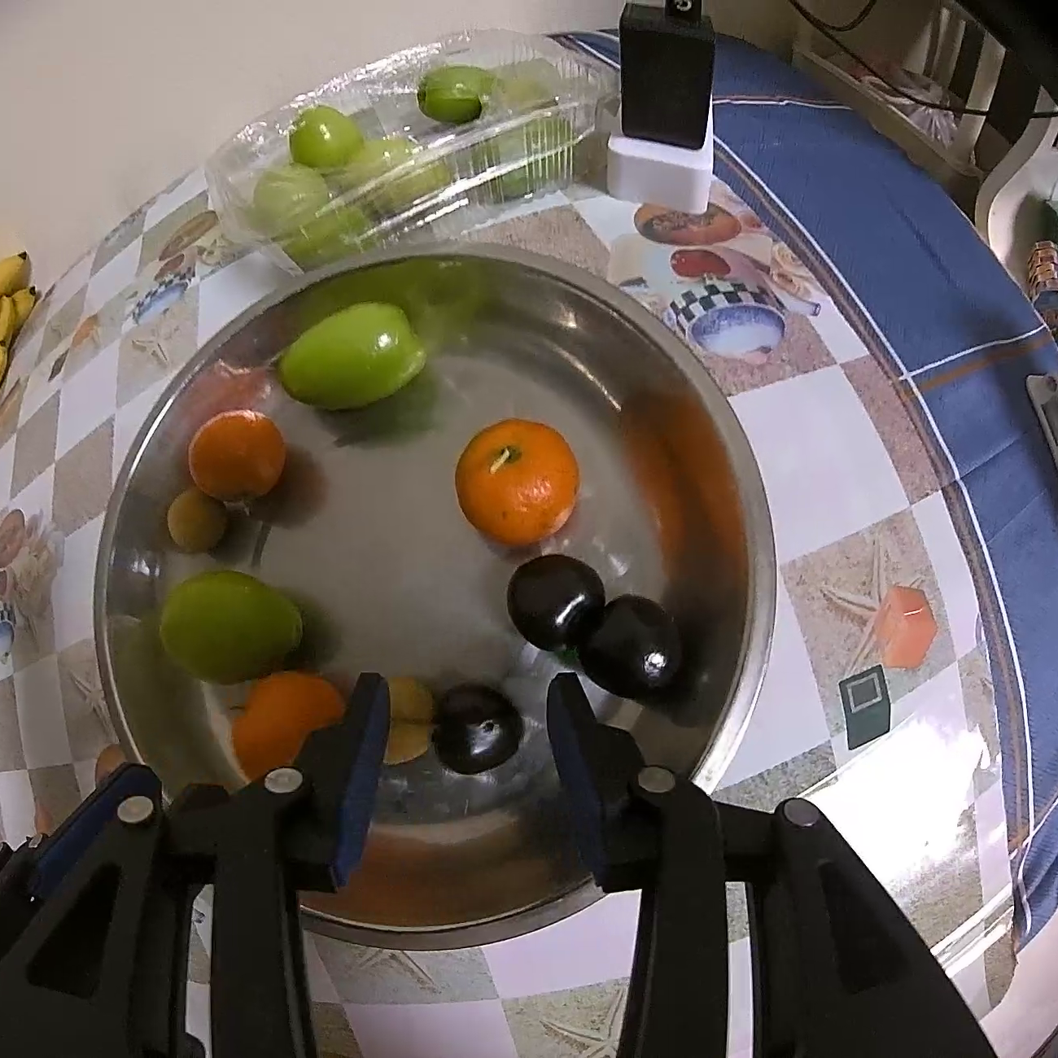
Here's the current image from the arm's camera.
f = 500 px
How wide is the dark round fruit at pixel 554,592 where the fingers would close on it?
Answer: 2.7 cm
Depth-wise, which is further back, the metal bowl or the dark round fruit at pixel 554,592?
Answer: the metal bowl
